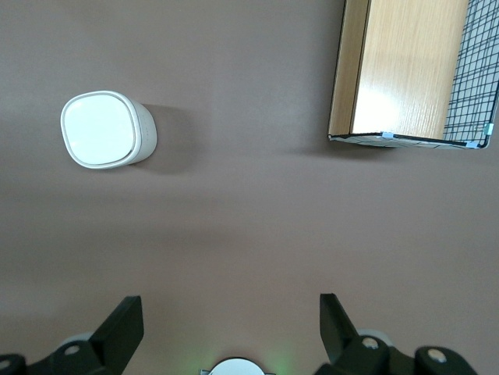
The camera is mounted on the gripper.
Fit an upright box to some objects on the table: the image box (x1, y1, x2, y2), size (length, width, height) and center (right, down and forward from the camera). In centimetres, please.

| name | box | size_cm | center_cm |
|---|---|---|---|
| white plastic container | [61, 91, 157, 169] | [13.7, 12.7, 13.3] | [-25.3, -10.9, 58.0] |

